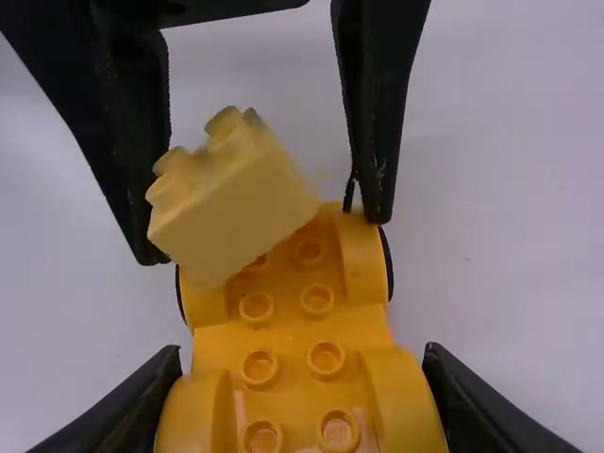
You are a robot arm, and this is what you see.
In camera coordinates, the surface at x=287, y=404 has a depth of 8.4 centimetres.
Comparing the surface at x=272, y=320 and the surface at x=541, y=189, the smaller distance from the camera belongs to the surface at x=272, y=320.
The camera depth at the surface at x=145, y=274 is 13.7 centimetres.
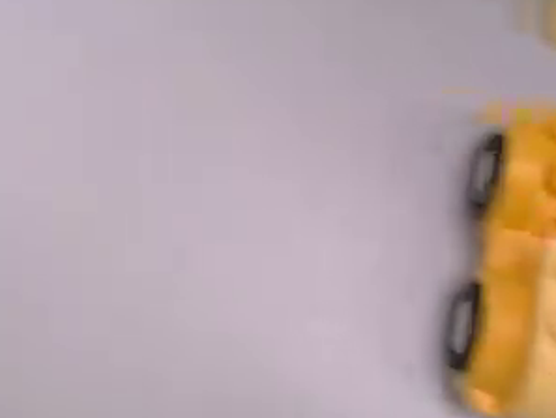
In camera coordinates, the surface at x=29, y=263 has a depth of 23.8 centimetres.
The camera depth at the surface at x=420, y=209 is 24.8 centimetres.
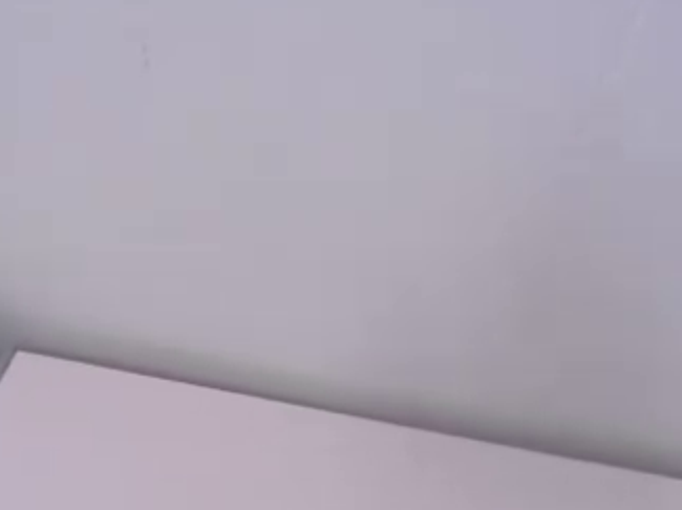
In camera coordinates, the surface at x=397, y=24 has a depth of 37.4 centimetres.
The camera depth at the surface at x=657, y=425 is 49.7 centimetres.
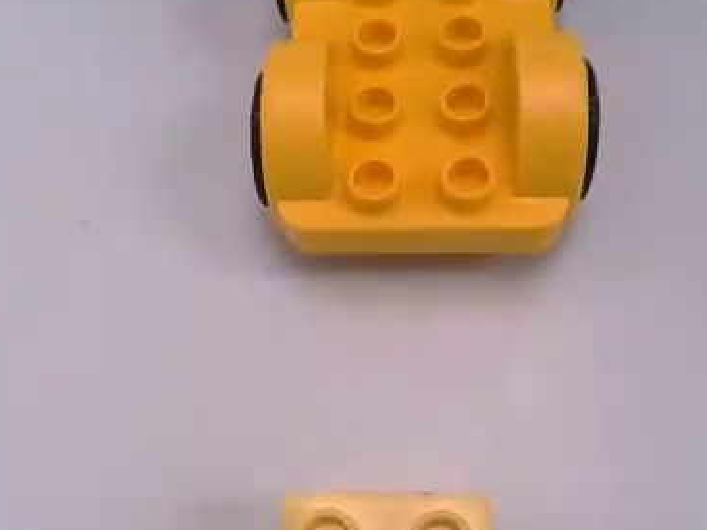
In camera coordinates, the surface at x=60, y=187 has a depth of 16.5 centimetres.
The camera depth at the surface at x=324, y=118 is 13.1 centimetres.
